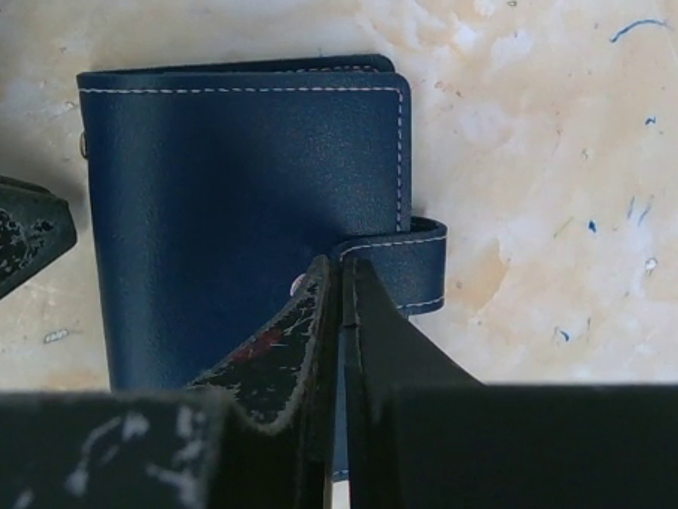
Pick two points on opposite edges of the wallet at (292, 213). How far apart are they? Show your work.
Real span ~ 7.4 cm
Edges: (95, 234), (411, 201)
Span in pixels = sqrt((411 - 95)**2 + (234 - 201)**2) = 318 px
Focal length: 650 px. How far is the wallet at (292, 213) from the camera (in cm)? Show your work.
Distance from the camera = focal length * real span / span in pixels = 650 * 7.4 / 318 = 15.1 cm
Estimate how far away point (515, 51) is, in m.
0.177
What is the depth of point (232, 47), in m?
0.157
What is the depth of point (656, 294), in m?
0.203
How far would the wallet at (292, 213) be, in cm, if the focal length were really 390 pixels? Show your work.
Distance from the camera = focal length * real span / span in pixels = 390 * 7.4 / 318 = 9.1 cm
